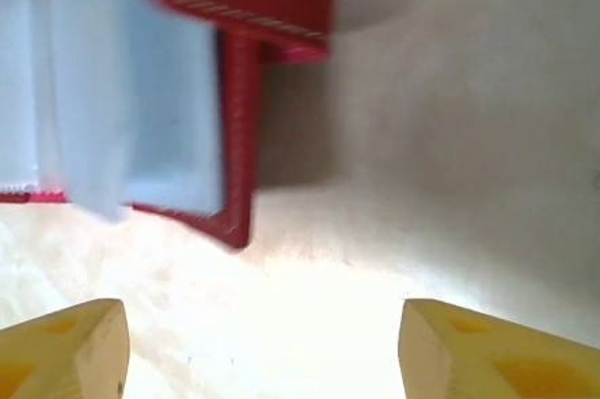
How far from the camera would you say the red card holder at (268, 3) is? (in mm) Answer in a sentence.
Answer:
The red card holder at (268, 3) has a depth from the camera of 104 mm.
What lateral correction lines the TCP up with the red card holder at (268, 3)? (in mm) Answer in a sentence.
Answer:
The lateral shift required before the jaws line up with the red card holder at (268, 3) is 1 mm right.
